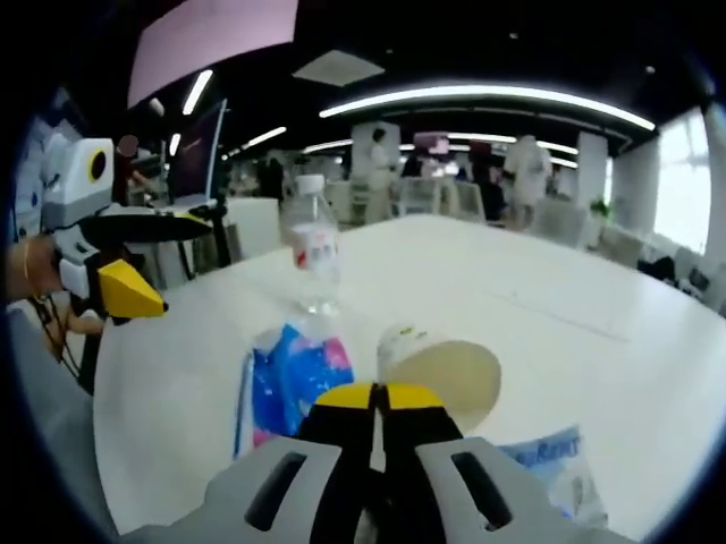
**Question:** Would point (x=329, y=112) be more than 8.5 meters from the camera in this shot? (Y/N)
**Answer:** N

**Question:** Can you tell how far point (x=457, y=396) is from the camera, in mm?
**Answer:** 119 millimeters

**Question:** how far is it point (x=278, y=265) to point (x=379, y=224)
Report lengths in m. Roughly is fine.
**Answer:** 0.44 meters

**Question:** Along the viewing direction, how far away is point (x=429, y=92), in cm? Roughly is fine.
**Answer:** 325 centimeters

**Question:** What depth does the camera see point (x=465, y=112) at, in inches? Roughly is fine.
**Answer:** 164 inches

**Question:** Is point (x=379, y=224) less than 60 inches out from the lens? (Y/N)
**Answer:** Y

